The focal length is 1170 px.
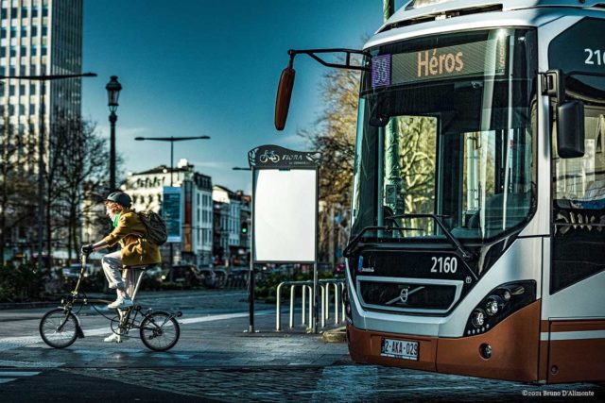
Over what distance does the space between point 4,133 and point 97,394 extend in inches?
2192

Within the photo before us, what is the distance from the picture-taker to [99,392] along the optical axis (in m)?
10.6

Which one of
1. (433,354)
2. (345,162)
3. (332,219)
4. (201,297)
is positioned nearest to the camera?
(433,354)

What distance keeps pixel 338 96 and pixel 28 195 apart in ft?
66.8

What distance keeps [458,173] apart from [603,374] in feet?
6.41

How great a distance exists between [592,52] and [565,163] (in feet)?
3.20

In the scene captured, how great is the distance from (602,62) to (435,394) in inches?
134

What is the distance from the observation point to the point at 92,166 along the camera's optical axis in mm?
63031

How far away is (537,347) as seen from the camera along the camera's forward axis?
8891mm

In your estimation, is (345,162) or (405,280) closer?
(405,280)

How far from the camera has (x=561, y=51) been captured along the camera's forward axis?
9297 mm

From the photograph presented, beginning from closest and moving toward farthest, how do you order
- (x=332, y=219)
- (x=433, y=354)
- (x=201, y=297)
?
(x=433, y=354), (x=201, y=297), (x=332, y=219)

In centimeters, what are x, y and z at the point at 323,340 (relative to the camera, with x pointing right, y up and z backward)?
(31, -201, -1700)

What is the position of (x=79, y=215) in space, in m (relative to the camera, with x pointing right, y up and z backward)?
(-11.67, -0.74, -61.50)

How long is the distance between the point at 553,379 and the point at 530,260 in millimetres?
927

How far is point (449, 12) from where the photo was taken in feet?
32.7

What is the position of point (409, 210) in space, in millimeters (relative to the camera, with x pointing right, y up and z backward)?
(898, -79, -9820)

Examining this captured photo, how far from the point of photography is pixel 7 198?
61781 mm

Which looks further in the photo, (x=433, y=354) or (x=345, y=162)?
(x=345, y=162)

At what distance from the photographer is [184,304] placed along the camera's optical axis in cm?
3344

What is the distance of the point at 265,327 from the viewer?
20719 mm

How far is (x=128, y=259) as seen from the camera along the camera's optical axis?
49.4ft

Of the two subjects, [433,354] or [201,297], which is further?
[201,297]
